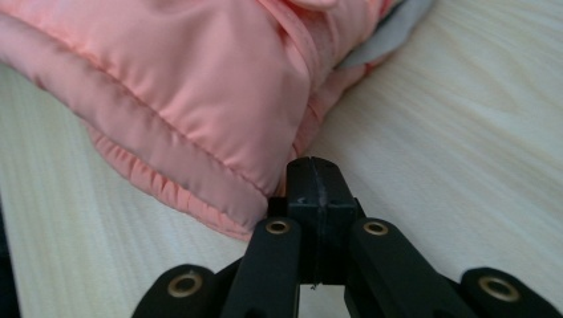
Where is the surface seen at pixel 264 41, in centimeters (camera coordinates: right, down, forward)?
(-0.5, -3.3, 8.0)

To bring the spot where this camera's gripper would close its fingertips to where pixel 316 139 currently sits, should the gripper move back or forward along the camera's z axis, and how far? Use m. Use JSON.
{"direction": "forward", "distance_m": 0.033}

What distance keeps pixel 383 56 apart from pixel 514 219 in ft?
0.32

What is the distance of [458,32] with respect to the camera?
0.16 m

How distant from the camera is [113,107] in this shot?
70mm

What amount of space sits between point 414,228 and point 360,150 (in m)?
0.04

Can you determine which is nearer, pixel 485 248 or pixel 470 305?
pixel 470 305

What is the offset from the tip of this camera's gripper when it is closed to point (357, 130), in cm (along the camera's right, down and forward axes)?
(2.9, -2.1, 3.1)

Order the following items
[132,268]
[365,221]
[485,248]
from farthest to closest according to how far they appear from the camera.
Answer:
[132,268], [485,248], [365,221]

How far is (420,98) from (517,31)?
66 millimetres

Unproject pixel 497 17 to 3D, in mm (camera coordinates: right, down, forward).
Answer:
(118, -77, 157)

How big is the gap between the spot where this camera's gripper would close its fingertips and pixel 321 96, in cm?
4.9

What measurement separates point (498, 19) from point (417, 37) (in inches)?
1.70

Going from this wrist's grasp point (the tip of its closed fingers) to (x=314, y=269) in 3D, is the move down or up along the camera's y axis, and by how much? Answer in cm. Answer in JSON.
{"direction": "down", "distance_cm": 2.4}

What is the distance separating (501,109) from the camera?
13.4 centimetres

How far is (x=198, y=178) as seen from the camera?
0.08 meters

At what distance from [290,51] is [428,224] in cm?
8.9

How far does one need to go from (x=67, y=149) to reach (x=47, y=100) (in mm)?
52

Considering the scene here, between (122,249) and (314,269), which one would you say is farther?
(122,249)

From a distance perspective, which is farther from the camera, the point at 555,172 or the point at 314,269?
the point at 555,172

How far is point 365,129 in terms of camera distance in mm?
143

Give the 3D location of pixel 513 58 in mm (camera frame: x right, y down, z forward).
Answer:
(117, -50, 144)

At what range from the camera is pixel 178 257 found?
0.13 metres

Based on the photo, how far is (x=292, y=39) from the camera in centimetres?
8.4

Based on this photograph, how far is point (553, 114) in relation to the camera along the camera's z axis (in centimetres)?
12.9

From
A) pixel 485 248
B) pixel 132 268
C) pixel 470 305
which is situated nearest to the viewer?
pixel 470 305

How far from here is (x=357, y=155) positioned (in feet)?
0.45
